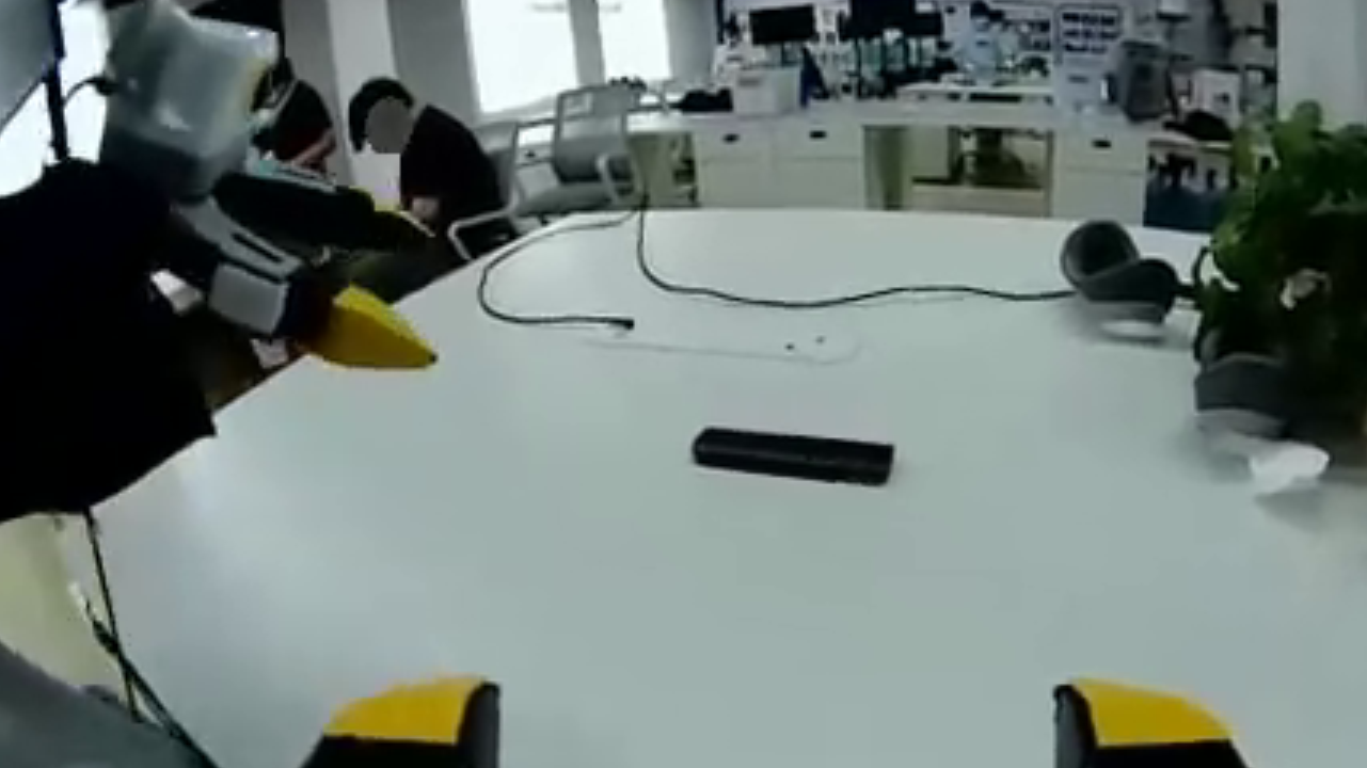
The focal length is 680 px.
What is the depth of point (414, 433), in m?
0.58
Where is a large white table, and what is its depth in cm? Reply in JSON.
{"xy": [817, 680], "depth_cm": 32.6}
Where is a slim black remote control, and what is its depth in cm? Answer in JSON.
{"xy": [792, 456], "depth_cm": 49.6}
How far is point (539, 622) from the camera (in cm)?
37.1
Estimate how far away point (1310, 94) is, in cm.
177.0
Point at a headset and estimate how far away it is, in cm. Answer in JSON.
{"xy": [1128, 305], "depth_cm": 64.4}
